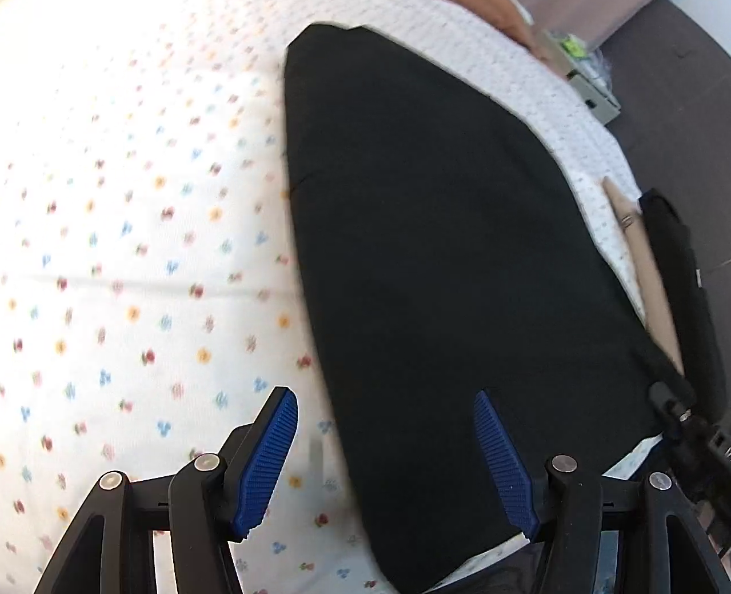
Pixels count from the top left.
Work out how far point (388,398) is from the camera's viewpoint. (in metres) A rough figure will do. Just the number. 0.15
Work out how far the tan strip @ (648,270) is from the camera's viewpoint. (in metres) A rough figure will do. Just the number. 0.40
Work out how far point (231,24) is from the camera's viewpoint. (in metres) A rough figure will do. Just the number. 0.29
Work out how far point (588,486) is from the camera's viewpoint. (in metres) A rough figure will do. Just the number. 0.06
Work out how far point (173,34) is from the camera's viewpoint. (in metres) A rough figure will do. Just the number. 0.25
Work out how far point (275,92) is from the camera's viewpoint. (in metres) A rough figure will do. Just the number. 0.27
